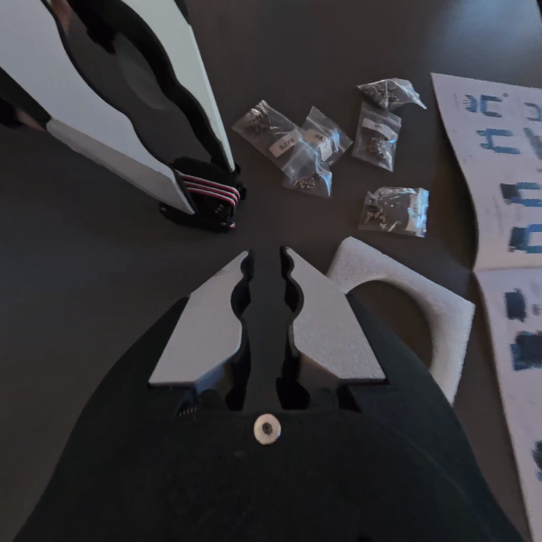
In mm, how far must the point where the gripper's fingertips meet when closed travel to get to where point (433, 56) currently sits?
286

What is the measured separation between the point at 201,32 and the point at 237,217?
0.163m

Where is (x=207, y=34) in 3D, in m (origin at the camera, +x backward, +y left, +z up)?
(-0.189, 0.052, 0.196)

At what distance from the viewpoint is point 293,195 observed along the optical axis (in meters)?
0.179

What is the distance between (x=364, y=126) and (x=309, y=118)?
6.3cm

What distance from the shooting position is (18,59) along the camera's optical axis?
0.072m

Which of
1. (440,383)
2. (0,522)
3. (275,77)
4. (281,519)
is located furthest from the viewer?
(275,77)

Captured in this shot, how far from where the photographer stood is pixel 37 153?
0.148 m

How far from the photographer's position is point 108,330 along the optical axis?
0.139 meters

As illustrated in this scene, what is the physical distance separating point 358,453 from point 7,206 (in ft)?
0.710

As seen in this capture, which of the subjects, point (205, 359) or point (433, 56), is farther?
point (433, 56)

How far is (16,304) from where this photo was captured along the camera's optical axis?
0.132m

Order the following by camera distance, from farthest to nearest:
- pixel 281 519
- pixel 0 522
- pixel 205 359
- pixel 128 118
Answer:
pixel 0 522 > pixel 128 118 > pixel 205 359 > pixel 281 519

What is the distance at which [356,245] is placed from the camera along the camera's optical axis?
0.553ft

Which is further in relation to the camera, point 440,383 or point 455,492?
point 440,383

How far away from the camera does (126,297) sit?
144mm

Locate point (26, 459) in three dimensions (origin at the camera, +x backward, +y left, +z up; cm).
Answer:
(-12.1, 13.0, -10.0)

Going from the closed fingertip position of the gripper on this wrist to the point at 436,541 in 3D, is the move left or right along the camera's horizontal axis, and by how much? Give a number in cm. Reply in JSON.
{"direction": "right", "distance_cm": 2.8}

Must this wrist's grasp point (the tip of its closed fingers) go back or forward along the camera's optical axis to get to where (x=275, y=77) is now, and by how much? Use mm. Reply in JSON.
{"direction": "forward", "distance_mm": 42}

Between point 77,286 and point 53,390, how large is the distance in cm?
5.9

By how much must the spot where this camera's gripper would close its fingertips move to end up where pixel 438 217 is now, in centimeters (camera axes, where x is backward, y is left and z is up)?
(-5.0, -15.1, 3.5)

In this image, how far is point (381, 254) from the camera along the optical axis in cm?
17.1

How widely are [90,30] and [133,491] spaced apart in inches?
7.25

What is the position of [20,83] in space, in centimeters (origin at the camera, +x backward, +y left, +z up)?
(-7.3, 8.1, 6.0)

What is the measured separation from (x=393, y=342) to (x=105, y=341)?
0.155 meters

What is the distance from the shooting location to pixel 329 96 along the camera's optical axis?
20.3cm

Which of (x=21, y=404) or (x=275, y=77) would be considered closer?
(x=21, y=404)
